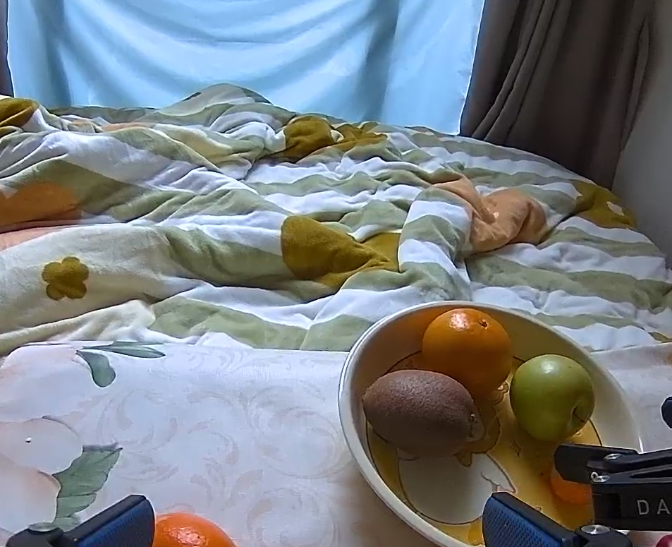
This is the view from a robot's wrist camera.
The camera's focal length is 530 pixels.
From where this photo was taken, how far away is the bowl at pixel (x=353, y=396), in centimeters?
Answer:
It's roughly 28.3cm from the lens.
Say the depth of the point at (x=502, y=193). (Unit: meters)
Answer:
The camera is 0.985m from the point at (x=502, y=193).
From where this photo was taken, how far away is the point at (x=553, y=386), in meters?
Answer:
The depth is 0.283m.
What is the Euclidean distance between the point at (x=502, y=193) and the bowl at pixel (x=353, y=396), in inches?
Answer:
approx 31.6in
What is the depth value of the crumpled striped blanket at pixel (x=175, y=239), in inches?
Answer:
It's roughly 27.5in from the lens.
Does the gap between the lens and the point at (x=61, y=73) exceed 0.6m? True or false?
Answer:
True
